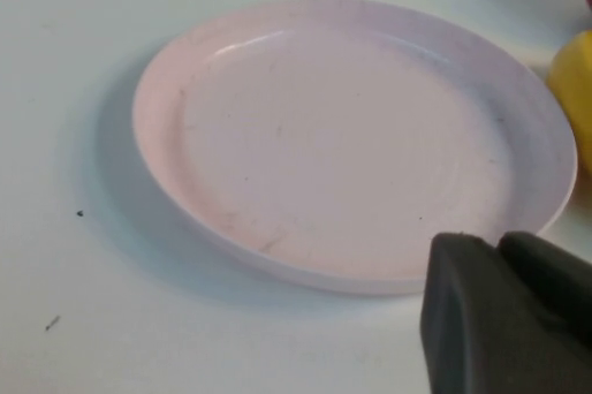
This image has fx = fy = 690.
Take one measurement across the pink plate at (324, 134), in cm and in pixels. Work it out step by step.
Actual size ~ 18.2 cm
Edges: (135, 97), (569, 194)
Size in pixels = sqrt((569 - 135)**2 + (194 - 97)**2) = 445 px
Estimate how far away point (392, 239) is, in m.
0.274
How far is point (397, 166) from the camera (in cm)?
30.4
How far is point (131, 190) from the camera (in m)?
0.296
